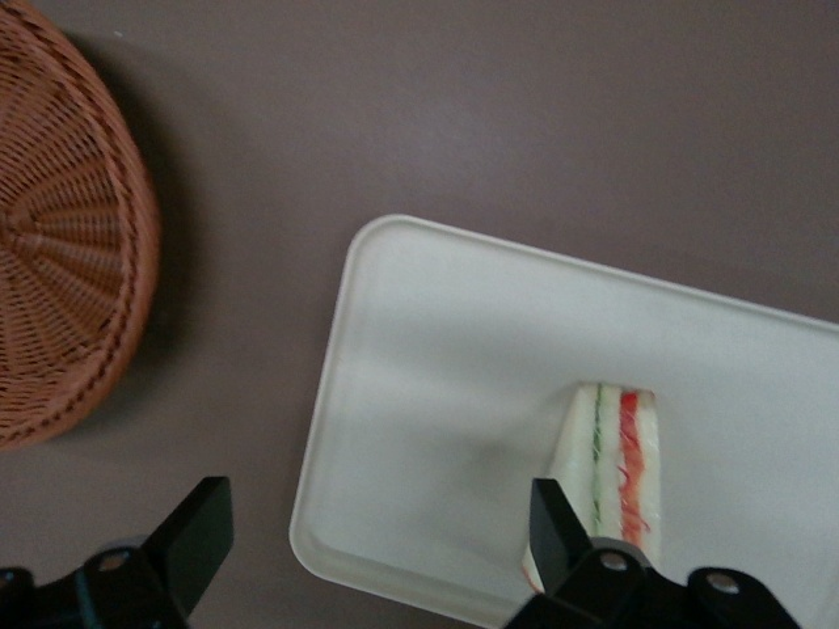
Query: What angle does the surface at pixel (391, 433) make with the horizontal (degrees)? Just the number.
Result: 0
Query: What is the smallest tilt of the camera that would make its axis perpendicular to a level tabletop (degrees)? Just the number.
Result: 11
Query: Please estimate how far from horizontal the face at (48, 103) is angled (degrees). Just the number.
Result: 5
